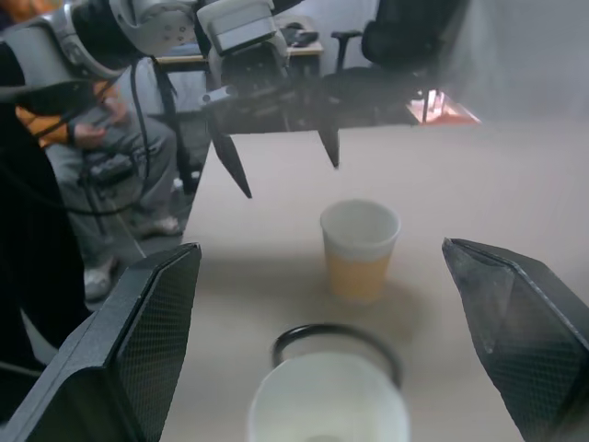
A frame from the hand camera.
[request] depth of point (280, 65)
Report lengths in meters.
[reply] The camera is 0.273m from point (280, 65).
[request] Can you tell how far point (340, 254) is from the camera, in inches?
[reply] About 13.3in from the camera.
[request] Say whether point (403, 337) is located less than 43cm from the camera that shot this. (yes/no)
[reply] yes
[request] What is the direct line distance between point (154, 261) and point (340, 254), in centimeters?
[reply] Just about 26.9cm.
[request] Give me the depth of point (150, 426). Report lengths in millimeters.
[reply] Estimated at 67mm.
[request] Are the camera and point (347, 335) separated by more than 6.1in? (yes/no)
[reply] yes
